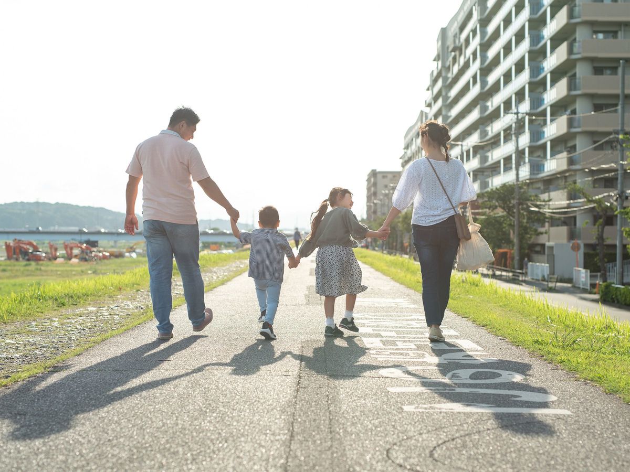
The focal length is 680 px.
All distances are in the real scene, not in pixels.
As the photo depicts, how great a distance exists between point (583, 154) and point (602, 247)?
397 inches

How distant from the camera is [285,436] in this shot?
119 inches

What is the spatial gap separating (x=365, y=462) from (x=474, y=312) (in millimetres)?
6599

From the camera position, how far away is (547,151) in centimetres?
5611

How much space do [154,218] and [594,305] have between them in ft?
89.7

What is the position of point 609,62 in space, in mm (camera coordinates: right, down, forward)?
(22867, -13534, 52063)

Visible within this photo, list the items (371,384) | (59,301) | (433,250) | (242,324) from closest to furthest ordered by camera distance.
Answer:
(371,384)
(433,250)
(242,324)
(59,301)

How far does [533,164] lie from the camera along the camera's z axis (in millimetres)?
58353

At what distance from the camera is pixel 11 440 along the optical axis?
118 inches

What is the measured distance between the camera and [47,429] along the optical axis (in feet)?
10.4

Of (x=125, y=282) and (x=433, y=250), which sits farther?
(x=125, y=282)

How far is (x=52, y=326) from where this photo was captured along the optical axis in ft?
24.6

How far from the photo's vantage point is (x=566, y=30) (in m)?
54.2

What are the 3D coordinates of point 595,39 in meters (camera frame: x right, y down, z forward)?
(21.35, -15.03, 51.11)

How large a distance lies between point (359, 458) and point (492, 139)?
241 ft

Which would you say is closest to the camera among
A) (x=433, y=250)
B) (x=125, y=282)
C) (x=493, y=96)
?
(x=433, y=250)

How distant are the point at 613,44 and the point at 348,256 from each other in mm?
51385

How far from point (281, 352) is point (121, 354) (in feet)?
4.00

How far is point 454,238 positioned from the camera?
20.6 feet

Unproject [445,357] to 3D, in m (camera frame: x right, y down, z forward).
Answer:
(1.02, 0.95, 5.28)

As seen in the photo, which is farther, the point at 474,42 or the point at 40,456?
the point at 474,42

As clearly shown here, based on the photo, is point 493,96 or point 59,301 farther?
point 493,96

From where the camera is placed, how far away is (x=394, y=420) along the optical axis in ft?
10.9
